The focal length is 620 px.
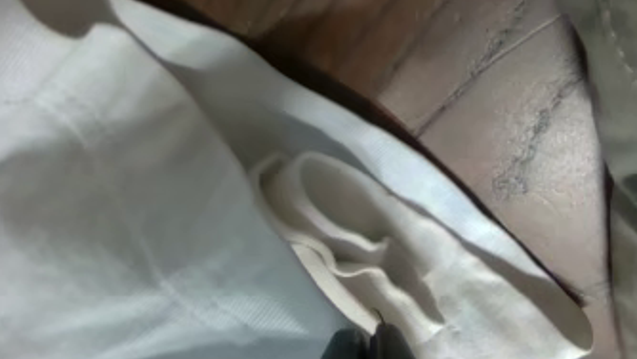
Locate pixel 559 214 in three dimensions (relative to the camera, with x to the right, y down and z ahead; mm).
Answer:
(54, 8, 135)

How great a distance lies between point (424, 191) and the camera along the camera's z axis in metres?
0.134

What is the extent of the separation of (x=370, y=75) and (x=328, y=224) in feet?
0.108

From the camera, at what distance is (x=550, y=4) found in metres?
0.108

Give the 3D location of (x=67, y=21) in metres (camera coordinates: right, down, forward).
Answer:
(-0.047, -0.030, 0.119)

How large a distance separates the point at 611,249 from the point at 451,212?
0.127 ft

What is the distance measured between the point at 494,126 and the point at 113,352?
10.5 cm

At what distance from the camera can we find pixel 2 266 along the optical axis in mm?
145

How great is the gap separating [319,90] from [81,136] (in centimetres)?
5.0

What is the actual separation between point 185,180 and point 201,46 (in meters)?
0.029

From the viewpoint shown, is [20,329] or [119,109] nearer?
[119,109]

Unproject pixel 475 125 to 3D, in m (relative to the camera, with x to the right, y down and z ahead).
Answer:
(0.032, -0.011, 0.125)

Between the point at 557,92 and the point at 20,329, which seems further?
the point at 20,329

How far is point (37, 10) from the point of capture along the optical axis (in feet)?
0.386

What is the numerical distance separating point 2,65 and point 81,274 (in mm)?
49

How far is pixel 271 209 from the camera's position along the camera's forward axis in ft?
0.442

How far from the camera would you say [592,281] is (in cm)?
14.5

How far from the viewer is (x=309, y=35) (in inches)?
4.71

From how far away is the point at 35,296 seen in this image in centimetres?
14.9

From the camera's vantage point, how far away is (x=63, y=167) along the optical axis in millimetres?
134
